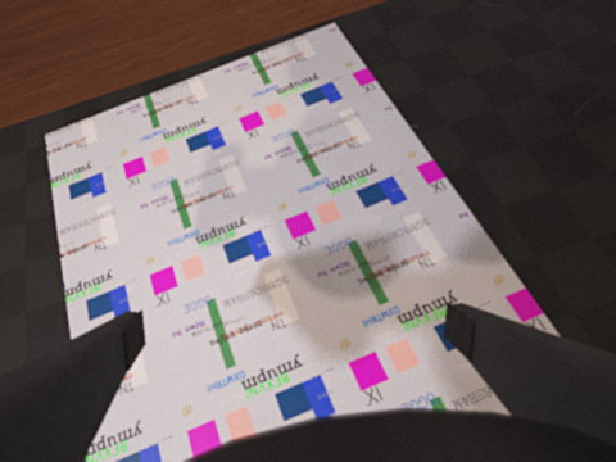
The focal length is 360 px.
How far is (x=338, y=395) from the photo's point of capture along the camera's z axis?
155 millimetres

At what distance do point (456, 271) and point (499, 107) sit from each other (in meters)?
0.104

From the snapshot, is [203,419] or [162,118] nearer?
[203,419]

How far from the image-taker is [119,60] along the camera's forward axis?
111.0 cm

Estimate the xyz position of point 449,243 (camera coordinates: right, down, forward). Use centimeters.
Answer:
(6.8, 0.6, 18.2)

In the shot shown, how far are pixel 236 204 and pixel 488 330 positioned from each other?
0.134 metres

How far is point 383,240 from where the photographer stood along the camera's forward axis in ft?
0.601

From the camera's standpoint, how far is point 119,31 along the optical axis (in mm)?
1167

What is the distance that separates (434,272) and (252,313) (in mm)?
89

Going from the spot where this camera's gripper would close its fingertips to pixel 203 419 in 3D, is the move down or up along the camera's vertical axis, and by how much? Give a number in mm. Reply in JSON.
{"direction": "down", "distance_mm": 52}

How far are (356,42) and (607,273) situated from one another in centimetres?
18.7

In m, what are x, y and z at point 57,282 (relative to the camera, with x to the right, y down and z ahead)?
(-0.136, 0.028, 0.179)

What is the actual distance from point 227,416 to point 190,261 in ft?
0.251

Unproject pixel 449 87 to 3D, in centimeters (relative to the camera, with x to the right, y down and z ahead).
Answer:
(8.3, -8.5, 22.1)

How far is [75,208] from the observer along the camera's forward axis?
0.645ft

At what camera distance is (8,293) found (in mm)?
177

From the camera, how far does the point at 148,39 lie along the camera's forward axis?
1.144 metres

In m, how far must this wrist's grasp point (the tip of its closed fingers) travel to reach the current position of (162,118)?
0.171

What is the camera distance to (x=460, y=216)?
0.187m

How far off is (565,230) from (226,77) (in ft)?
0.686

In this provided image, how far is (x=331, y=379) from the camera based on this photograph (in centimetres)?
15.8
